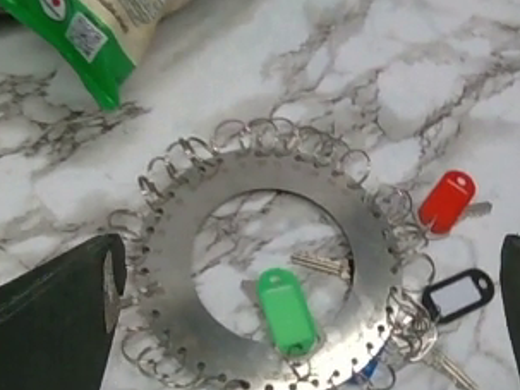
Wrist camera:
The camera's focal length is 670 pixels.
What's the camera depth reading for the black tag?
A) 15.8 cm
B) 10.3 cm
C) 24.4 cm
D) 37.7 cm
D) 37.7 cm

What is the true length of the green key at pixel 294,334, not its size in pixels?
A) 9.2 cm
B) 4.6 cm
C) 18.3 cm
B) 4.6 cm

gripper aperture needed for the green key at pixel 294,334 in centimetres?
2.0 cm

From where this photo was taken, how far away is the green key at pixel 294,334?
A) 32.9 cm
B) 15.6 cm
A) 32.9 cm

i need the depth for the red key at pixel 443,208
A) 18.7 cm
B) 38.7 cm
B) 38.7 cm

